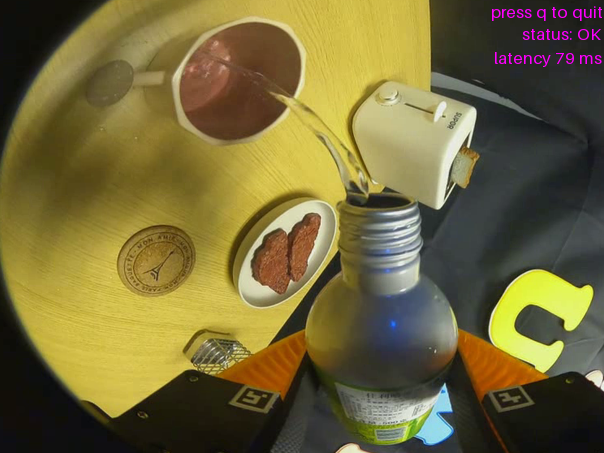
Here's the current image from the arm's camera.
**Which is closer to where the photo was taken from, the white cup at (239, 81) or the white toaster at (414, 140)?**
Looks like the white cup.

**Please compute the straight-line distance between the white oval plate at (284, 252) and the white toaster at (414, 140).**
Just about 27.2 centimeters.

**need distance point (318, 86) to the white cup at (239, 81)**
It comes to 16.2 centimeters.

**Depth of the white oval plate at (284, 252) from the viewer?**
Roughly 42.0 centimeters from the viewpoint.

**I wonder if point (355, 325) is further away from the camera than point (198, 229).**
no

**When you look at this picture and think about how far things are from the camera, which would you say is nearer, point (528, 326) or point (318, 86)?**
The nearer one is point (318, 86).

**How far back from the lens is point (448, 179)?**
Estimated at 40.7 centimeters.

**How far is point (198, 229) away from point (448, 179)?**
Roughly 40.3 centimeters.

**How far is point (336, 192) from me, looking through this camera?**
About 48.8 centimeters from the camera.

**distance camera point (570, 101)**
The camera is 40.8 centimeters from point (570, 101).

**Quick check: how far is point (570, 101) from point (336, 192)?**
They're about 82.5 centimeters apart.

